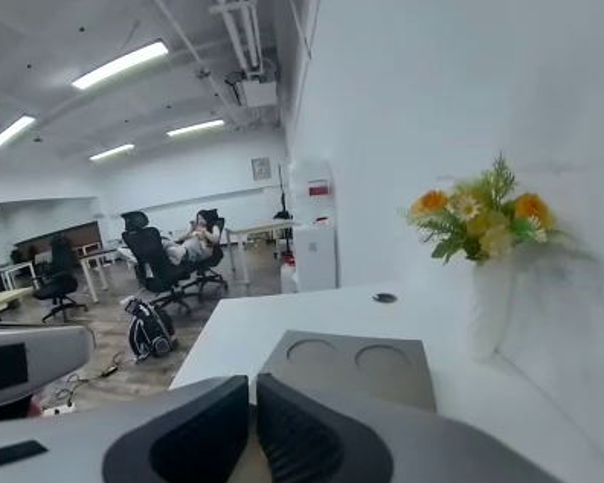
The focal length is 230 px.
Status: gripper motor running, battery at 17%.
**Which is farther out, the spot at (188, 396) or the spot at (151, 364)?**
The spot at (151, 364).

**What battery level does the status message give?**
17%

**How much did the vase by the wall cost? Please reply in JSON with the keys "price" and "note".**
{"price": null, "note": "The photo can't show what the vase cost."}

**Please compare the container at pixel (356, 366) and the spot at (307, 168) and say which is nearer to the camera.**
The container at pixel (356, 366).

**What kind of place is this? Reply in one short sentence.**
It looks like an office-like room with white walls, desks and swivel chairs.

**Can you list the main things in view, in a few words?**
Flowers in a vase, grey plate with two circles, tables, office chairs, backpack, seated person, ceiling lights

